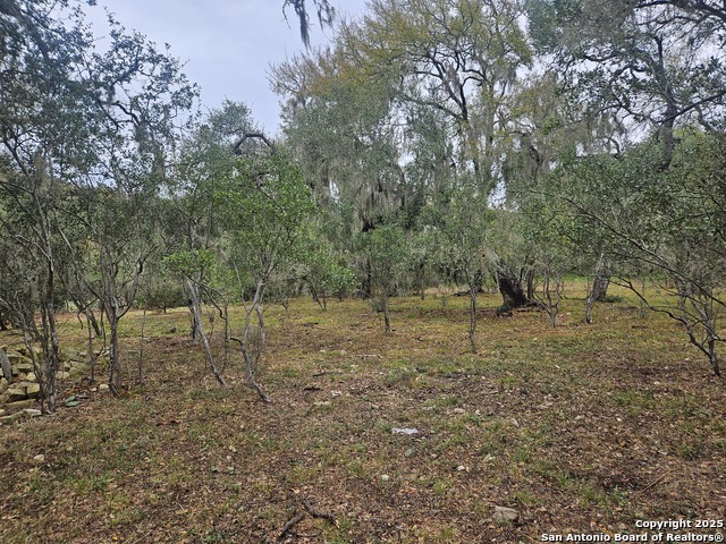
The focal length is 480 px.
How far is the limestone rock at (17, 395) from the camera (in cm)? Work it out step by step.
Edges: (3, 396), (27, 393)
Actual size ≈ 27.4 cm
Apparent size = √((27 − 3)² + (396 − 393)²) = 24 px
Depth = focal length × actual size / apparent size = 480 × 27.4 / 24 = 548.0 cm
